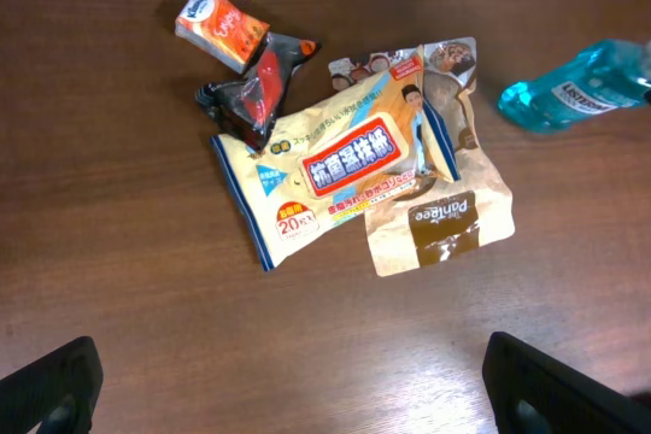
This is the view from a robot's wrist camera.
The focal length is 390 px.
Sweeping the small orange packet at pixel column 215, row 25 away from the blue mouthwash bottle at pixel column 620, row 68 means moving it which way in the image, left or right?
left
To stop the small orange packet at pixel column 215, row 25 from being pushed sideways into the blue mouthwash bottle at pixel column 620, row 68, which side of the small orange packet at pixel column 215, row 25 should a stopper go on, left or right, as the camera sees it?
right
